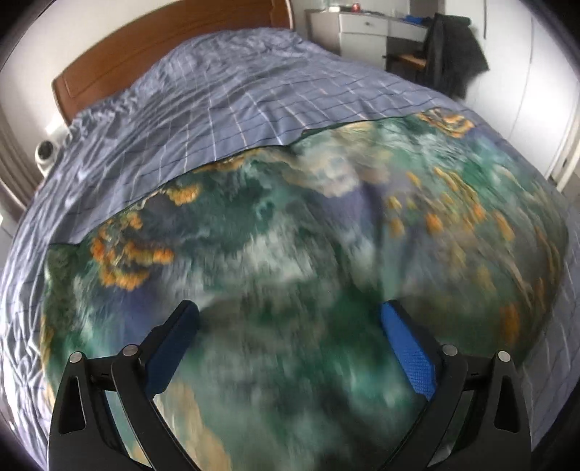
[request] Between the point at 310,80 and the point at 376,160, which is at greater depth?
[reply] the point at 310,80
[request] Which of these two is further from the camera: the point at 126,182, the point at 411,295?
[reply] the point at 126,182
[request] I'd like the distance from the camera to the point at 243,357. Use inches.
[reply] ~3.6 inches
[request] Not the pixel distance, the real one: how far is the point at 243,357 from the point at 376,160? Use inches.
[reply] ~6.5 inches
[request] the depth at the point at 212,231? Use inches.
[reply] ~5.4 inches
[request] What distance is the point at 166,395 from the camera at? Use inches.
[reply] ~3.2 inches
